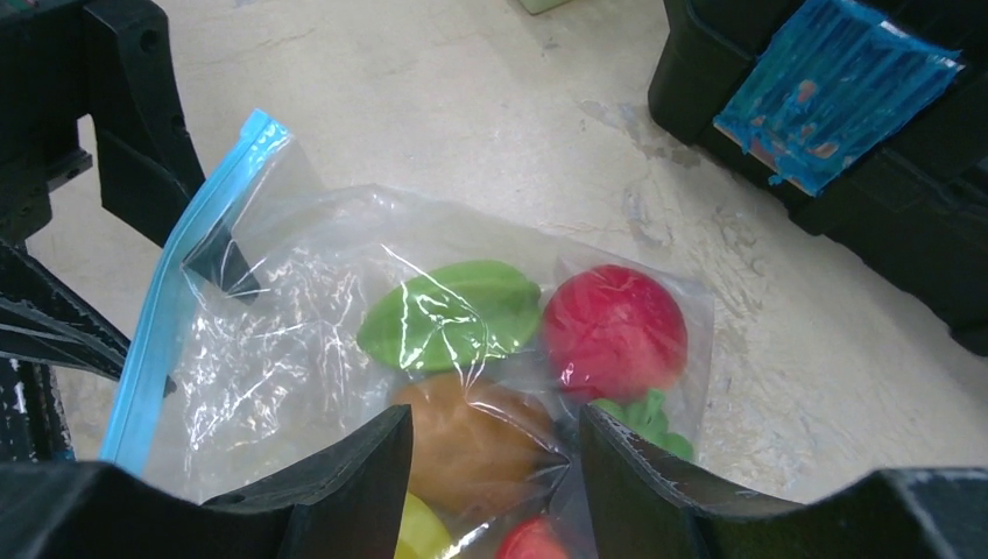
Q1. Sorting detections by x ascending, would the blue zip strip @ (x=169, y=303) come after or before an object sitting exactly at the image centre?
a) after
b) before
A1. b

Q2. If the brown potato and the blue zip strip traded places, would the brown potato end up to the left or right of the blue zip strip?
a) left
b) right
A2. a

